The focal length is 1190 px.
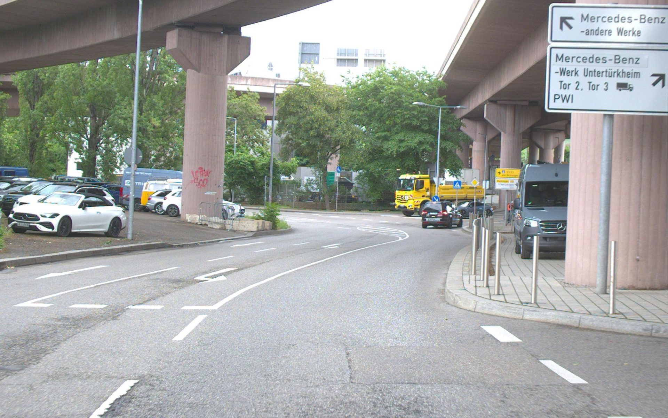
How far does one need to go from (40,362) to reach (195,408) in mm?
3032

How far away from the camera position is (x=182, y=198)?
208ft

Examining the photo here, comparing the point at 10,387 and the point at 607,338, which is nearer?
the point at 10,387

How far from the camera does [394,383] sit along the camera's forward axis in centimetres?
998

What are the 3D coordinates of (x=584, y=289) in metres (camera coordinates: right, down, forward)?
(4.09, 1.37, 19.30)

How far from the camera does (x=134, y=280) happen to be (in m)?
23.0

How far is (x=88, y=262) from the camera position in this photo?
29.0m

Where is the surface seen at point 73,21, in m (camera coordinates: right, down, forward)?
(-15.22, -10.70, 70.16)

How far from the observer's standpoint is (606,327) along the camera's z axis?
46.7 ft

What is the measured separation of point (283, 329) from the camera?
14.6 m

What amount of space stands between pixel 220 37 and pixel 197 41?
3.72 ft

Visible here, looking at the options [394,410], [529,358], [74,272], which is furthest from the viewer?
[74,272]

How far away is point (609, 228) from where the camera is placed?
1922 centimetres

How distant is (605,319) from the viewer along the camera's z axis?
14.7 meters

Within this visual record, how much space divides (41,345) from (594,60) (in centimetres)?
947

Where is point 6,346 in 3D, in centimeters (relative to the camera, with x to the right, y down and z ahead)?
(-337, 146, 1234)

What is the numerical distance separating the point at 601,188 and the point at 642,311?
4015mm

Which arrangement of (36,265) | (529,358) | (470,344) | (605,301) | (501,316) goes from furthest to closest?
(36,265)
(605,301)
(501,316)
(470,344)
(529,358)

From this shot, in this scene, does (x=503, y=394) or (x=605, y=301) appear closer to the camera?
(x=503, y=394)

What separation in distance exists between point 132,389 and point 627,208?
37.7ft

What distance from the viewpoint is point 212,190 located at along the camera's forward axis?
57.3 metres

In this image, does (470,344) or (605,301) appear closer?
(470,344)

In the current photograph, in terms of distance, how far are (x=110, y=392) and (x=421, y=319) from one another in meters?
6.93
